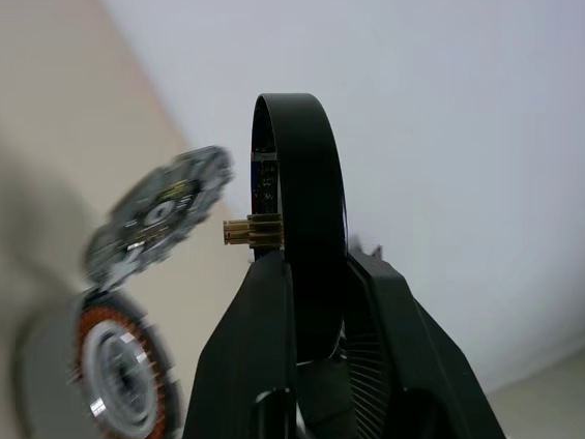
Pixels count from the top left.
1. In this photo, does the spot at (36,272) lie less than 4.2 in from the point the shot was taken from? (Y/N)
N
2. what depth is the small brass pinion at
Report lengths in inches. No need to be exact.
5 in
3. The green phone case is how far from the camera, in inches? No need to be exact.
green phone case not found
